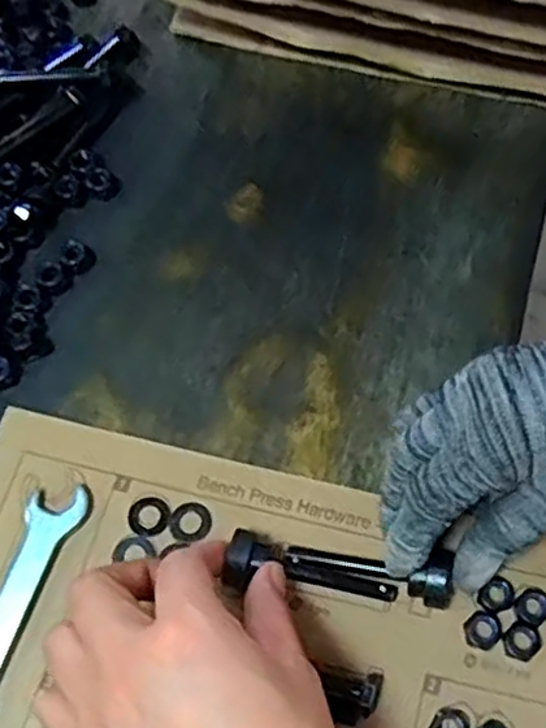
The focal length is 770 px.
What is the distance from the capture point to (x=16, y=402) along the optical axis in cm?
41.9

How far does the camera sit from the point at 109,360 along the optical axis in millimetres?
418

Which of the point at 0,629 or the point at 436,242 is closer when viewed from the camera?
the point at 0,629

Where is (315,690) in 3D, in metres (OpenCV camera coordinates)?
(0.016, 0.120, 0.276)

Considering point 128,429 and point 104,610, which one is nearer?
point 104,610

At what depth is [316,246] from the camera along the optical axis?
1.432 ft

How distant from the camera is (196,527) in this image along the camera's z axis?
1.227ft

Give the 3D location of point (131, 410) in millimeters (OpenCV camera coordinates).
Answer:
(-69, 25, 405)

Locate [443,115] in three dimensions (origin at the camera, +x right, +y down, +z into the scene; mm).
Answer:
(103, -148, 463)

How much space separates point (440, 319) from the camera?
410mm

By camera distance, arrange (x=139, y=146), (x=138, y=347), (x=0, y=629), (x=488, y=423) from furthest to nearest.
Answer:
(x=139, y=146) → (x=138, y=347) → (x=0, y=629) → (x=488, y=423)

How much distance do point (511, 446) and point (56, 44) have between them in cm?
37.8

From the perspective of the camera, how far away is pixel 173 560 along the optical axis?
31.0cm

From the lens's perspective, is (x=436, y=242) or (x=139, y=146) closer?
(x=436, y=242)

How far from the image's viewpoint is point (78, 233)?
1.482 ft

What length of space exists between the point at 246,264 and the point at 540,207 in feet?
0.56

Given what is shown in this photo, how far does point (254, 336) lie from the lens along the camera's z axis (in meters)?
0.42

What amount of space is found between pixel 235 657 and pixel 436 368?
0.19 meters

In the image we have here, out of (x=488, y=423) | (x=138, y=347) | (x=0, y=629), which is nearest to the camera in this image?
(x=488, y=423)

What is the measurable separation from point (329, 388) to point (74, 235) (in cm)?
16.7

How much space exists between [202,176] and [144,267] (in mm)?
66

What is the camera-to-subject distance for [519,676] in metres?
0.33

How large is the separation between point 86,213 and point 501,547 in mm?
292
